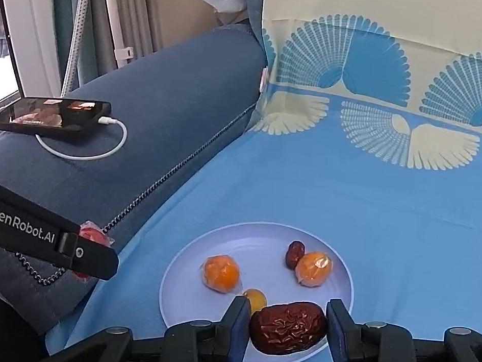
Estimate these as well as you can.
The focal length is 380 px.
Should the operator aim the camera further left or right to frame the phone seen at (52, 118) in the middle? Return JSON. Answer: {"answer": "left"}
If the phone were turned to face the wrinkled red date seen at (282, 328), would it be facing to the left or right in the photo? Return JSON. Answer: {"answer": "right"}
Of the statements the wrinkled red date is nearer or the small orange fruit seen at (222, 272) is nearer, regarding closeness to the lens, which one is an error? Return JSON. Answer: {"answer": "the small orange fruit is nearer"}
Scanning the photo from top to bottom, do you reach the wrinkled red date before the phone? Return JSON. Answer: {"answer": "no"}
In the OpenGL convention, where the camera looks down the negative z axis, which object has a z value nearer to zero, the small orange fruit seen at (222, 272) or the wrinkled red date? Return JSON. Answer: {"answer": "the wrinkled red date"}
